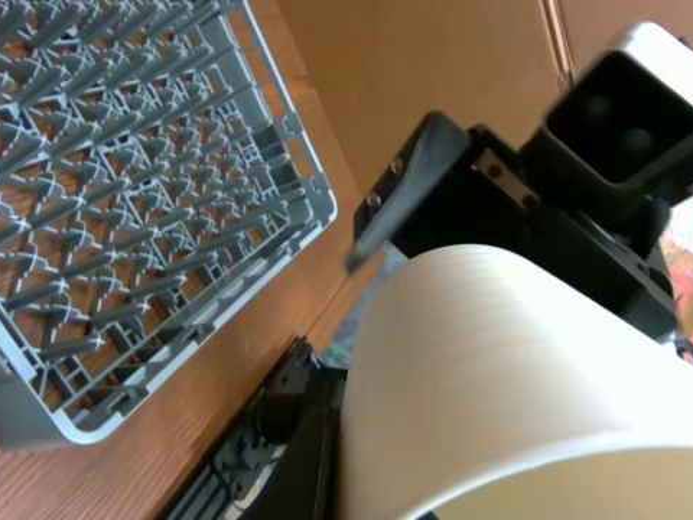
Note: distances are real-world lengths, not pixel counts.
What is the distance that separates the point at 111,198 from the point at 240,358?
0.847ft

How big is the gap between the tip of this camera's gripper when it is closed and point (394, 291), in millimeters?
31

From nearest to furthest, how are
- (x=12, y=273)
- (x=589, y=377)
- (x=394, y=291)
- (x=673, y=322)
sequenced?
(x=589, y=377)
(x=394, y=291)
(x=673, y=322)
(x=12, y=273)

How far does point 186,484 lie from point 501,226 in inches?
18.15

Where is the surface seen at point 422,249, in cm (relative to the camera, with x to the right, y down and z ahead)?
(3.7, -0.5, 23.3)

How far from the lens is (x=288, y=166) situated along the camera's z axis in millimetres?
717

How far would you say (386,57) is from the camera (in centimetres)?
87.8

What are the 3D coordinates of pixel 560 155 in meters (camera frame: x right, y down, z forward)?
(0.087, -0.043, 0.192)

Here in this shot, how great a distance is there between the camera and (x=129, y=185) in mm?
515

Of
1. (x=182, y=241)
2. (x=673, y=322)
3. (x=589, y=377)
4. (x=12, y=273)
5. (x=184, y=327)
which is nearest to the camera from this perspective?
(x=589, y=377)

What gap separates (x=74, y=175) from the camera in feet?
1.546

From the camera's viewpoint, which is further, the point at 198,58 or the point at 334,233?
the point at 334,233

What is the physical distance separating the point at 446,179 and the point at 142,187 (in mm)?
419

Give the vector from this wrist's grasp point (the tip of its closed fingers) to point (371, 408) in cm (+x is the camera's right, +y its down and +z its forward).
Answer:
(0.6, -1.2, -2.7)

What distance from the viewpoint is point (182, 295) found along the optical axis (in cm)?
54.6

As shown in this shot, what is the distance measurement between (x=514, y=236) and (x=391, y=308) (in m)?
0.138

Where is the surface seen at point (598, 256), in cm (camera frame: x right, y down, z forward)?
(10.3, -0.1, 19.3)

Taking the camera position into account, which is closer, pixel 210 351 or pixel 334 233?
pixel 210 351

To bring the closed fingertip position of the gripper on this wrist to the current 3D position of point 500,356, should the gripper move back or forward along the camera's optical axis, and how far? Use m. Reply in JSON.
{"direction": "back", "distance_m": 0.030}

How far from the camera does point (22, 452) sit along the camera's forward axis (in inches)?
15.31

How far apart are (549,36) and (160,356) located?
0.764m

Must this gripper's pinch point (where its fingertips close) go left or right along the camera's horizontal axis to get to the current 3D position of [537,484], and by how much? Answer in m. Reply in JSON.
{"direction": "right", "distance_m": 0.041}

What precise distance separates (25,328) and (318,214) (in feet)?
1.400

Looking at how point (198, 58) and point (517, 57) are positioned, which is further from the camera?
point (517, 57)

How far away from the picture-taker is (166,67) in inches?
21.55

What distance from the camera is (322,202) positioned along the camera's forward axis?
0.723 m

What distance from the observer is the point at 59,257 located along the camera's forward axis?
1.444 ft
